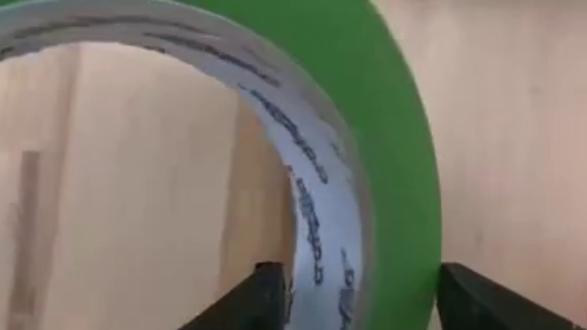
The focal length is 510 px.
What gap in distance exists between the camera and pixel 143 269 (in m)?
0.130

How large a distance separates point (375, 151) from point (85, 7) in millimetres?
52

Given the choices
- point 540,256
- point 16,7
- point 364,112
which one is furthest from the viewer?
point 540,256

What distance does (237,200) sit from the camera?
12.9 cm

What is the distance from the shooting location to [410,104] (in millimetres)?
95

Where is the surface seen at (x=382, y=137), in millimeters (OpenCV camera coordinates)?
(16, -5, 93)

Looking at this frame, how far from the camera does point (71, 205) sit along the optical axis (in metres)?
0.133

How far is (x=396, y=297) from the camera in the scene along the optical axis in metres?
0.097

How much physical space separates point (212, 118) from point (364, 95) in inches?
2.05

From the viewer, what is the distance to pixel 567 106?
0.406 ft

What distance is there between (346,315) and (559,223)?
0.211ft

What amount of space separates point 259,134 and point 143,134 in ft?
0.098

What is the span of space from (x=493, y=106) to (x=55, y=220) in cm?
11.5

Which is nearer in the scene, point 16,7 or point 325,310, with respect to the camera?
point 16,7

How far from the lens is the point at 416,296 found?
0.099 metres

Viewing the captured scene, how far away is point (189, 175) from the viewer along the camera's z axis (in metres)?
0.131

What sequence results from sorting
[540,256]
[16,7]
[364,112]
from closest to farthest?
[16,7] < [364,112] < [540,256]

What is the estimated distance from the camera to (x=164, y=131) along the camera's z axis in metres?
0.132

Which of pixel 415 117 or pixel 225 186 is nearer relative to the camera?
pixel 415 117

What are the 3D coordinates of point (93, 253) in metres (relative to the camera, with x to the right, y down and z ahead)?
(-0.051, 0.023, 0.132)

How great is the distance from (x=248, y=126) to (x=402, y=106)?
48 mm

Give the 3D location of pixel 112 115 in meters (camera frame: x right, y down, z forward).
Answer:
(-0.046, -0.012, 0.133)
